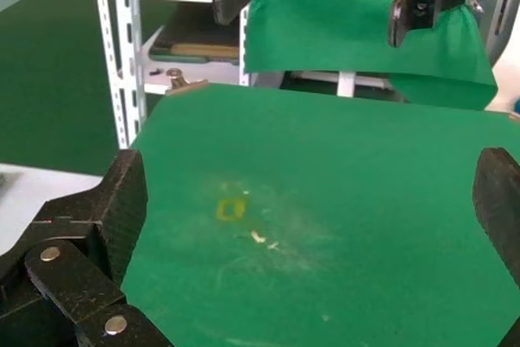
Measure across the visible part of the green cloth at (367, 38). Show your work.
True size ≈ 63.5 cm
Edges: (249, 16), (488, 62)
Apparent size = √((488 - 249)² + (62 - 16)²) = 243 px
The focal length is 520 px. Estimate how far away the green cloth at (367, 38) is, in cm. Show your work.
Distance = focal length · true size / apparent size = 520 · 63.5 / 243 = 135.9 cm
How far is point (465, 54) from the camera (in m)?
1.342
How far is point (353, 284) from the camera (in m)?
0.510
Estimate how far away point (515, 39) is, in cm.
201.8
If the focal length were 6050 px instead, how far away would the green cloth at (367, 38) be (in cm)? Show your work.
Distance = focal length · true size / apparent size = 6050 · 63.5 / 243 = 1581.0 cm
